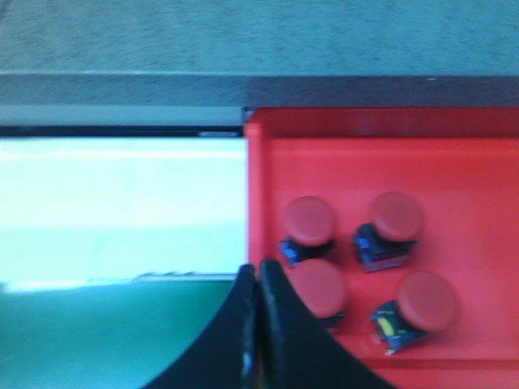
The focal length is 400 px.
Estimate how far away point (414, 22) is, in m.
0.365
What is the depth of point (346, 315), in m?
0.315
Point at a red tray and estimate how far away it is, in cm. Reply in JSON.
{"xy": [455, 160], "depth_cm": 39.5}
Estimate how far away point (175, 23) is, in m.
0.364
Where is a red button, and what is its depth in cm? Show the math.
Position in the image: (309, 216)
Endpoints: (285, 221), (334, 221)
Size in the image = 334 - 285 = 49 px
Actual size ≈ 3.4 cm
Depth = focal length × actual size / size in the image = 400 × 3.4 / 49 = 27.8 cm
